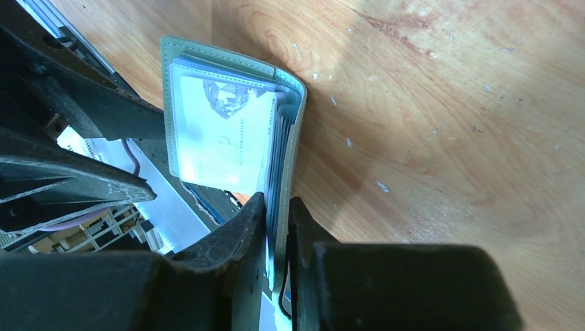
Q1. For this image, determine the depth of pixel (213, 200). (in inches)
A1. Approximately 12.9 in.

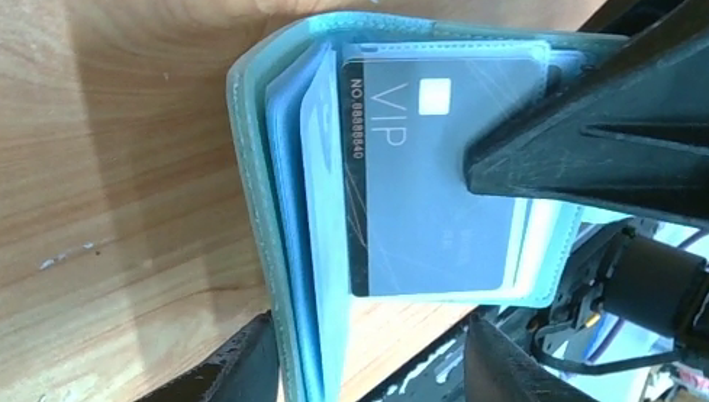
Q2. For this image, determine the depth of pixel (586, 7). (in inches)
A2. Approximately 11.9 in.

